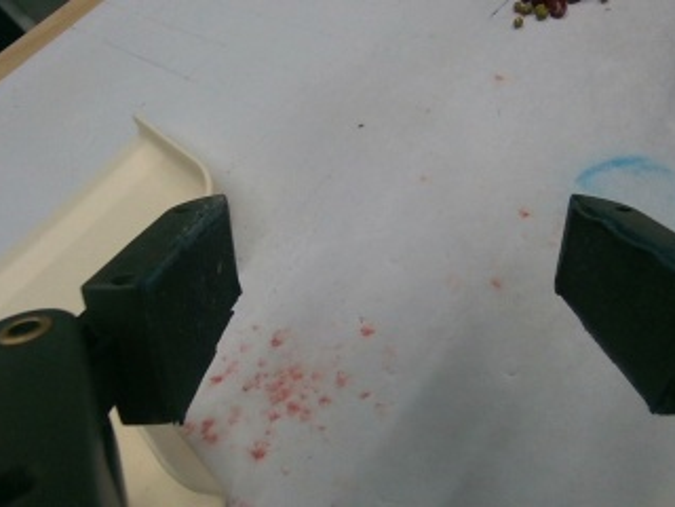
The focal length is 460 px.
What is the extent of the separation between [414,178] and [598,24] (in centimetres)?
11.0

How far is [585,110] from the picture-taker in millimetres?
171

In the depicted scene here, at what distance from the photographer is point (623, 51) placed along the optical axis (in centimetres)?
17.9

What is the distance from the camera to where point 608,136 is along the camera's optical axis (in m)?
0.16

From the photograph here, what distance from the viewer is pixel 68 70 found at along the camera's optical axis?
31.7cm

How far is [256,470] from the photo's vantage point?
0.14 metres

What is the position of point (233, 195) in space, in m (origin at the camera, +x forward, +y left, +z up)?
(0.207, 0.046, 0.026)

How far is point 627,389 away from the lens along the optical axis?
120 millimetres

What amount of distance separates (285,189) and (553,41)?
0.14 meters

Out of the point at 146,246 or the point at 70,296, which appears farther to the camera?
the point at 70,296

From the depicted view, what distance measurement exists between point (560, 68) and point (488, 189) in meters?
0.07

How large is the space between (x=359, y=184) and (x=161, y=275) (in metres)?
0.12

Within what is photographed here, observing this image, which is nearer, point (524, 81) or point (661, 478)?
point (661, 478)

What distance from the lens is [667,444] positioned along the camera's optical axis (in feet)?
0.36

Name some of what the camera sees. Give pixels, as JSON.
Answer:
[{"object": "faint blue ring", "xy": [654, 191]}]

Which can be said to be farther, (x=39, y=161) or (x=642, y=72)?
(x=39, y=161)

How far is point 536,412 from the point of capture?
125mm

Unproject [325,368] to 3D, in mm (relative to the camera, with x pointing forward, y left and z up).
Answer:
(152, 4, -38)
